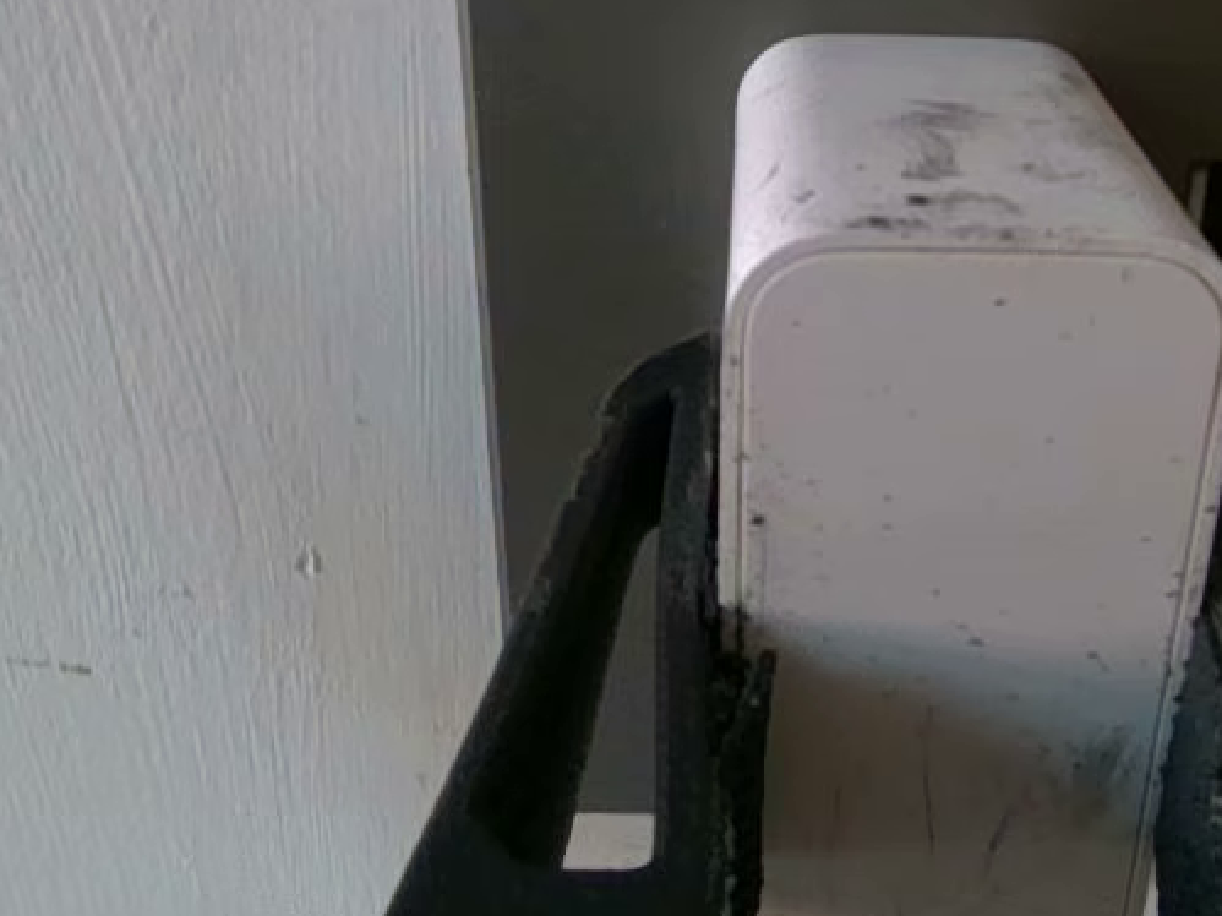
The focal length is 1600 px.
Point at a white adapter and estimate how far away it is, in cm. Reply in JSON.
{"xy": [985, 329], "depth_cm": 9.1}
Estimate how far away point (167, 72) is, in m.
0.138
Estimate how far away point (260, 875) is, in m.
0.177
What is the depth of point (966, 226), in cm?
9.0
